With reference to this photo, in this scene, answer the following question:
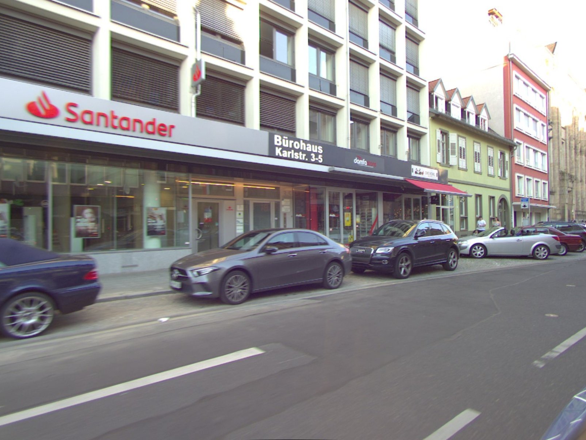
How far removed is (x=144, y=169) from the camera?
11119 mm

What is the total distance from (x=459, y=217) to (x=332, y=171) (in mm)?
13997

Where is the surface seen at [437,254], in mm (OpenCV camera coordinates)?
(4541, 1036, 11439)

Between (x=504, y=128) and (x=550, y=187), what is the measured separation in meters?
12.0

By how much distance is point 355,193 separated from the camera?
17.4 m

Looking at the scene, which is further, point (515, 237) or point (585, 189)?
point (585, 189)

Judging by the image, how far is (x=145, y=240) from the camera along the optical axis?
1135 cm

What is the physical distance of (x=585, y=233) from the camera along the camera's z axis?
17168 mm

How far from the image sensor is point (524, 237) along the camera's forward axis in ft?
50.9

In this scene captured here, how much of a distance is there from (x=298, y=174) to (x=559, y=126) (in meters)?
41.7

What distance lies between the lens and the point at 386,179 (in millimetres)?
18012

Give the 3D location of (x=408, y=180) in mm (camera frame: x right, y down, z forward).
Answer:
(5896, -1946, 18475)

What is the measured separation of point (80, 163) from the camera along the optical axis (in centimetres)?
982

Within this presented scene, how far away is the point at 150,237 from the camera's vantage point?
11400 mm

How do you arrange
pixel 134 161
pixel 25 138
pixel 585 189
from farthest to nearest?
pixel 585 189 > pixel 134 161 > pixel 25 138

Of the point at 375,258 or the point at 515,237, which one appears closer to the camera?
the point at 375,258

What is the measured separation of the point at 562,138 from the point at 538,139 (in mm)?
8638

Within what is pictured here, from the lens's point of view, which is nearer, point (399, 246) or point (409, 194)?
point (399, 246)

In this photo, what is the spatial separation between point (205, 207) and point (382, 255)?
265 inches

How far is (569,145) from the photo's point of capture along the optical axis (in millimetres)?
44248

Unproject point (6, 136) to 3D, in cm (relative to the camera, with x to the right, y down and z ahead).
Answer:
(-679, -188, 859)

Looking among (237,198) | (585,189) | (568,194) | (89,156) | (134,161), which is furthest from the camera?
(585,189)

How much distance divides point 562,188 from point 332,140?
3820 cm
